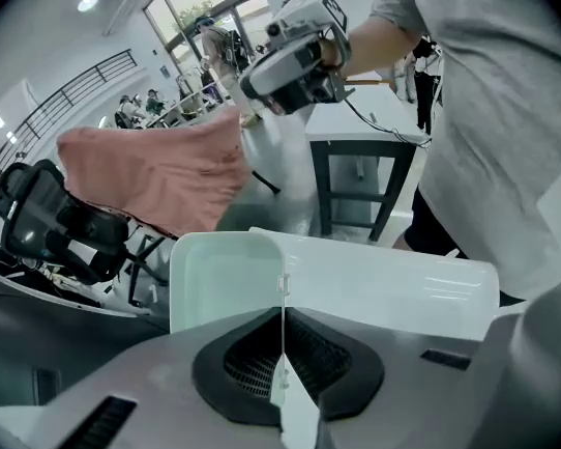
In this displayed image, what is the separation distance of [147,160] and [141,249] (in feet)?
3.863

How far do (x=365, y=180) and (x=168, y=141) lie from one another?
0.874 m

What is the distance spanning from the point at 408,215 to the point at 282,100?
4.076ft

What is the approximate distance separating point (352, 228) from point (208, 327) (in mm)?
1117

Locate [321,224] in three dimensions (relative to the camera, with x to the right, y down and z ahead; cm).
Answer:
(26.6, -0.1, 100.0)

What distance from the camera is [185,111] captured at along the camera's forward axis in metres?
2.151

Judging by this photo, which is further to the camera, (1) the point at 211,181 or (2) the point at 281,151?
(2) the point at 281,151

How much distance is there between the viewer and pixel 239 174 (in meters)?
0.771

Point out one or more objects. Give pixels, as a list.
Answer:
- soap dish (220,278)

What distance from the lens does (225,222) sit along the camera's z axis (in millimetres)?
1094

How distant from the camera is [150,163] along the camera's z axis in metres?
0.355

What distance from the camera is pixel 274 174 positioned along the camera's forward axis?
1248mm

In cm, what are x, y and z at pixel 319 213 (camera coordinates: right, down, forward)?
(23.4, -7.0, 92.9)

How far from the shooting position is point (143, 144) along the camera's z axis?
31.3 cm

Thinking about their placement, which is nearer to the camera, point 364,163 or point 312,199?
point 364,163

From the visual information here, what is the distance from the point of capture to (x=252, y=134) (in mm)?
1853

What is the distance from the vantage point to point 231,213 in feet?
3.686
